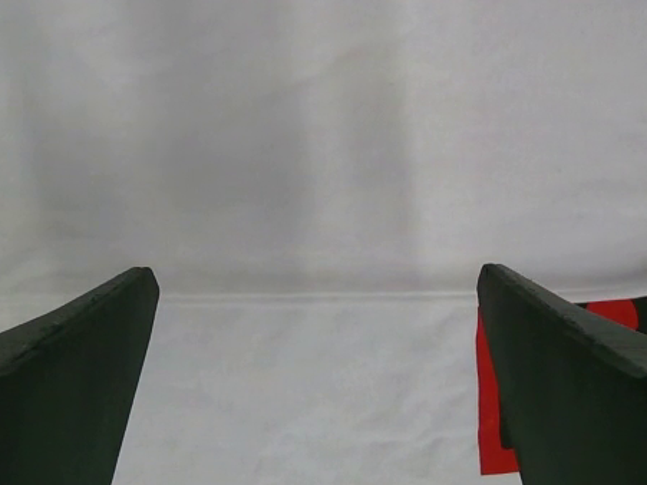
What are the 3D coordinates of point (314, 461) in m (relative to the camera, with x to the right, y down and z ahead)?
(-0.004, 0.093, 0.243)

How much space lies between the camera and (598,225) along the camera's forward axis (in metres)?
0.250

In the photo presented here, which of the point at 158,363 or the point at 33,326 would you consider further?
the point at 158,363

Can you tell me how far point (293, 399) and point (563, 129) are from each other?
167 mm

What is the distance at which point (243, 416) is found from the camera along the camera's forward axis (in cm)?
23.7

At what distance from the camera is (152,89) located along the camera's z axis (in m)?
0.220

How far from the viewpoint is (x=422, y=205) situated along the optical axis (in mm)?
238

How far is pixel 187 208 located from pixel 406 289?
0.099 meters

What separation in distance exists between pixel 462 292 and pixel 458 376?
38 mm

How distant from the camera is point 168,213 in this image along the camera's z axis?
0.226m

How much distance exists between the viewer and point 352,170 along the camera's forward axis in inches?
9.18

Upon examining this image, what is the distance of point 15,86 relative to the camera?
21.3 cm

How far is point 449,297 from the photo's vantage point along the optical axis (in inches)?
9.60

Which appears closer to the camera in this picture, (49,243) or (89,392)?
(89,392)

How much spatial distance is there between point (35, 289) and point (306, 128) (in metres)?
0.128

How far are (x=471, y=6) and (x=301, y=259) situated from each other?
0.431ft

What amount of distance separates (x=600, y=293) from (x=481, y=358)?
0.063 m

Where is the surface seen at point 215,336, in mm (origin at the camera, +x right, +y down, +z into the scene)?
(-45, 38, 233)

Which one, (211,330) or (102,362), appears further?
(211,330)

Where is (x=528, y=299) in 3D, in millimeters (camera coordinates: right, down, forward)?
(43, 11, 116)

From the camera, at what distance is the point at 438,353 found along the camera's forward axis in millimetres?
246
